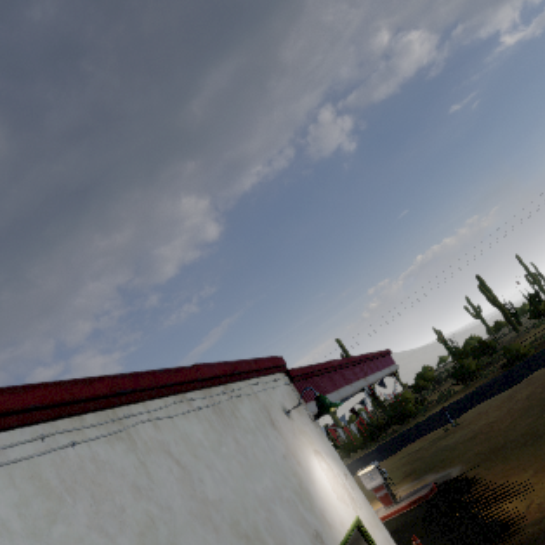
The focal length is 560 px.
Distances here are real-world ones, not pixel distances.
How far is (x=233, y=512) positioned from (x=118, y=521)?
153 centimetres

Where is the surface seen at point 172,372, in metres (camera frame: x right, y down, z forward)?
(-0.97, 0.99, 5.23)

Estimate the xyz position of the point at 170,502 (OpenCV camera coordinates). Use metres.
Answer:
(-0.78, 1.77, 3.96)

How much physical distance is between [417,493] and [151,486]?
53.3 feet

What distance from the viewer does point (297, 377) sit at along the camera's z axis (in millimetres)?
8822

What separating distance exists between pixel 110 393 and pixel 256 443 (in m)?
2.39

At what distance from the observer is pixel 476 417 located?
82.7 ft

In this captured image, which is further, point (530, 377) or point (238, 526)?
point (530, 377)

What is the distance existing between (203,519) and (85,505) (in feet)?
4.20

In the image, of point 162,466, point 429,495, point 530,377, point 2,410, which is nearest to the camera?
point 2,410

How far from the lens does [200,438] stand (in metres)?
5.01

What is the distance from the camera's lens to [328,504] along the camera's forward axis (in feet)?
21.8

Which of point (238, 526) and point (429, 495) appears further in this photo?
point (429, 495)

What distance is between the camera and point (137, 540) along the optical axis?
3.38 m

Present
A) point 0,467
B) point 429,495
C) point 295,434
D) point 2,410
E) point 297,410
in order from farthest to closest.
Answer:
point 429,495
point 297,410
point 295,434
point 2,410
point 0,467

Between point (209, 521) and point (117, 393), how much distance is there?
1.30m

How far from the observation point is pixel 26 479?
2946 mm

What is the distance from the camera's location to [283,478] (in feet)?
19.7

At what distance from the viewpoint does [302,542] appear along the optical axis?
5.38 meters

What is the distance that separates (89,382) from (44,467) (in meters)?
0.92

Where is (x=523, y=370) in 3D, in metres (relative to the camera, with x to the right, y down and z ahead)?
(13.00, 5.47, 30.51)

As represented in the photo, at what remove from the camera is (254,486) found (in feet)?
17.3

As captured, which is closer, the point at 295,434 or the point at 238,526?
the point at 238,526
